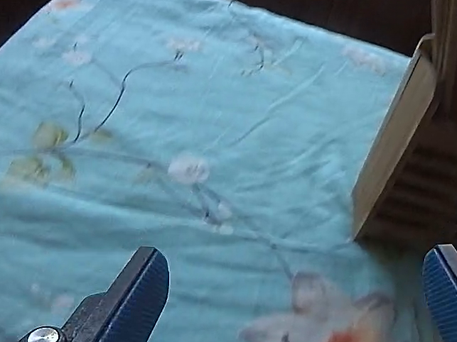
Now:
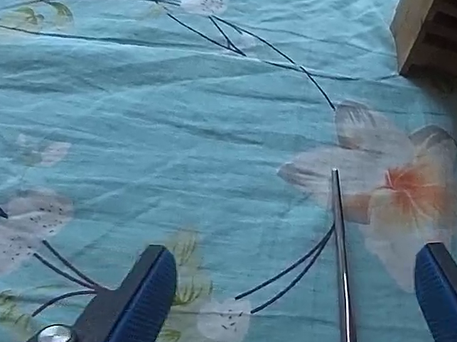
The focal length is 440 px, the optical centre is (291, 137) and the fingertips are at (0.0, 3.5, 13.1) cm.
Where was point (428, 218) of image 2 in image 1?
out of view
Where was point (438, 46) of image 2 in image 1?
[387, 221]
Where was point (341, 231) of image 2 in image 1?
out of view
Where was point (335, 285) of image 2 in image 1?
out of view
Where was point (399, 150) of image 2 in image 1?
[343, 316]
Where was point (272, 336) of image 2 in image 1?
out of view
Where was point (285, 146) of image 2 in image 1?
[247, 311]
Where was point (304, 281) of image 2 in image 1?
out of view
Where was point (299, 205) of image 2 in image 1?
out of view
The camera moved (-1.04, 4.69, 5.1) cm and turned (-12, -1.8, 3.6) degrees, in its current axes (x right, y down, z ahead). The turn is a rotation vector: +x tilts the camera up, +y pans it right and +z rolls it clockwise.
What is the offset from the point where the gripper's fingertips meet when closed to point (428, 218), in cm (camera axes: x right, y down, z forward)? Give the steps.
In image 1: out of view, so can't triangulate
Estimated depth ≈ 20.1 cm
Right of the camera ≈ 6.5 cm
Down from the camera ≈ 3.9 cm
From the fingertips = (right, down, depth) - fingertips = (6.5, 3.9, 20.1) - (0.0, 3.5, 13.1) = (6.5, 0.4, 7.0) cm
Is that point where the fingertips would close? no
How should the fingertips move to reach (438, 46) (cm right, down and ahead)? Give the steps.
In image 1: (387, 221)
Lens distortion: too large to triangulate
Estimated depth ≈ 25.6 cm
Right of the camera ≈ 9.0 cm
Down from the camera ≈ -5.6 cm
From the fingertips = (right, down, depth) - fingertips = (9.0, -5.6, 25.6) - (0.0, 3.5, 13.1) = (9.0, -9.1, 12.5) cm
Is that point where the fingertips would close? no
